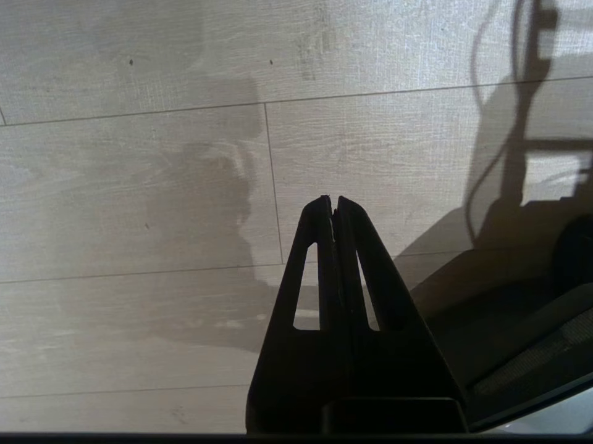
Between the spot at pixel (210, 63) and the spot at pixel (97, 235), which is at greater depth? spot at pixel (97, 235)
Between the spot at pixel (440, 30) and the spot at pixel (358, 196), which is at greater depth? spot at pixel (358, 196)
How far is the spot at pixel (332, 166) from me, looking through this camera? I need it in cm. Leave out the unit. 45.3
